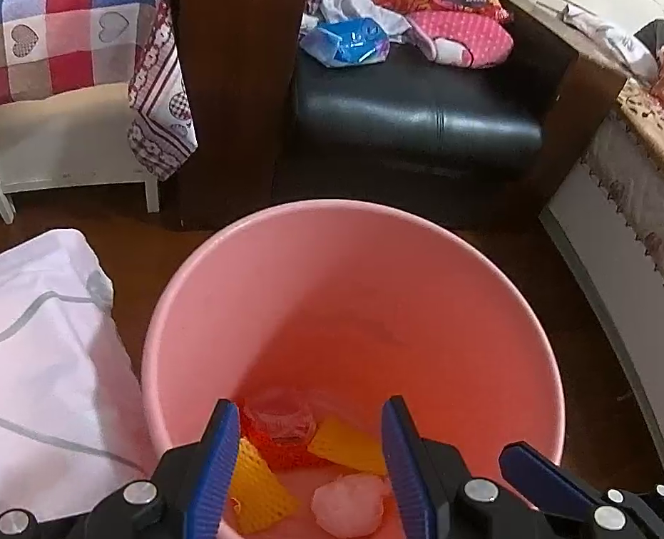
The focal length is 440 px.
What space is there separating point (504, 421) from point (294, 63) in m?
0.596

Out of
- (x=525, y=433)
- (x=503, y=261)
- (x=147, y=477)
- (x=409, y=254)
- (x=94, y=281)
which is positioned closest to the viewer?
(x=147, y=477)

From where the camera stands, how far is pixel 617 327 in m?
0.903

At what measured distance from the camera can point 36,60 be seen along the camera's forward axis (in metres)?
0.527

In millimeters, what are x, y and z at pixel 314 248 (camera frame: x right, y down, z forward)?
(-11, -14, 293)

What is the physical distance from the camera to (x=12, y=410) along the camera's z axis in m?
0.177

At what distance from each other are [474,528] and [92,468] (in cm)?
18.1

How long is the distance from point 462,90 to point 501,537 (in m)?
0.884

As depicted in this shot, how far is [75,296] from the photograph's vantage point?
8.92 inches

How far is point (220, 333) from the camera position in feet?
0.908

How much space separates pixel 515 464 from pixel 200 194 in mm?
763

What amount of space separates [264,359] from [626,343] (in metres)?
0.926

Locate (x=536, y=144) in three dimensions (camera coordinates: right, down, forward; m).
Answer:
(0.434, -0.270, 0.837)

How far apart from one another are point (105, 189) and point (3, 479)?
2.917 ft

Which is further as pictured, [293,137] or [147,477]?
[293,137]

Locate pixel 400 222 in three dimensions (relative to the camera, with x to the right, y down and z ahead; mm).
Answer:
(44, -31, 280)

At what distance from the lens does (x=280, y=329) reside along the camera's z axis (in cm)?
34.9

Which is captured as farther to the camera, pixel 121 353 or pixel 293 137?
pixel 293 137

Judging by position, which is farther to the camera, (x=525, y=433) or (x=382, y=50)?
(x=382, y=50)

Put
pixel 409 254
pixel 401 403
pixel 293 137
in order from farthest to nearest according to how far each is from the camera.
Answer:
pixel 293 137, pixel 409 254, pixel 401 403

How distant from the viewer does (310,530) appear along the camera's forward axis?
1.093 ft

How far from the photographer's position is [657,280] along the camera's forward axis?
2.538 ft

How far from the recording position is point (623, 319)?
881 mm
